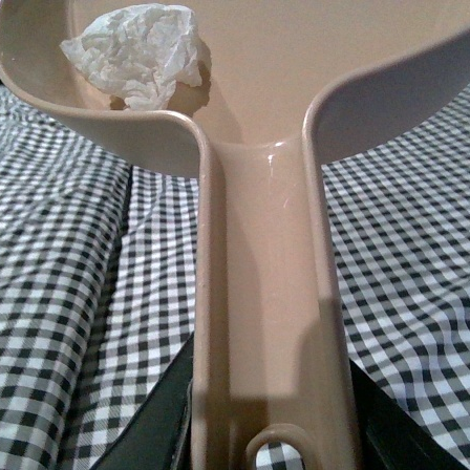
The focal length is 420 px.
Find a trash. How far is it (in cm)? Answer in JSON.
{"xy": [137, 54], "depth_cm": 18.5}
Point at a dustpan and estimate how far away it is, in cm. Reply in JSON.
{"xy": [264, 262], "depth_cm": 10.1}
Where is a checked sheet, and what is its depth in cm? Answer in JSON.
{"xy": [3, 304], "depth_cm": 37.9}
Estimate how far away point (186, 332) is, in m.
0.422
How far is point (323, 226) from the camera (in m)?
0.088
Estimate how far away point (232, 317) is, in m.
0.094
